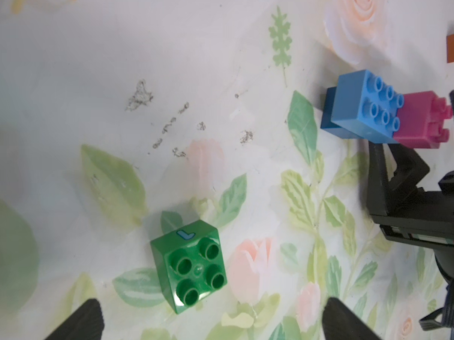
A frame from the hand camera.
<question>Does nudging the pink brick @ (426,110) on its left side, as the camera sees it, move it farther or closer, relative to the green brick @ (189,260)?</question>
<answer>farther</answer>
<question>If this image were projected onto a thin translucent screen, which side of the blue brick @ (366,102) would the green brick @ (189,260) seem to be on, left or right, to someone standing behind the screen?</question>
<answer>right</answer>
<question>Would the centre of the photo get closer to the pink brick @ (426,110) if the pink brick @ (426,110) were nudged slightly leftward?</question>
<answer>yes</answer>
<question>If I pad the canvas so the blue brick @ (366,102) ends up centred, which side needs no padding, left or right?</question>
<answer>left</answer>
